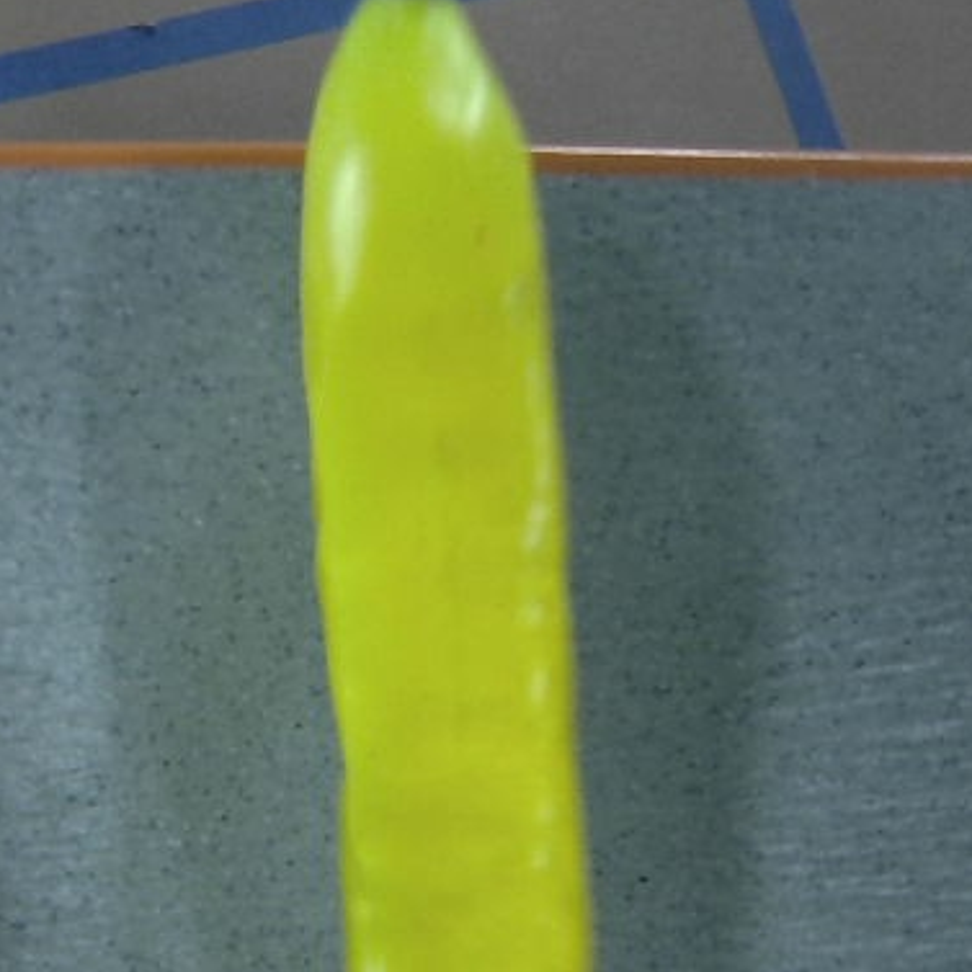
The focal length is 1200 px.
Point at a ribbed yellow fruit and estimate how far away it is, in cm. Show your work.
Pixel: (424, 282)
Endpoints: (326, 613), (568, 598)
Apparent span = √((568 - 326)² + (613 - 598)²) = 242 px
Actual span ≈ 3.1 cm
Depth = focal length · actual span / apparent span = 1200 · 3.1 / 242 = 15.4 cm
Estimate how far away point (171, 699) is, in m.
0.185
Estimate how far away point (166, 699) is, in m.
0.185
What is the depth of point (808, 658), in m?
0.197
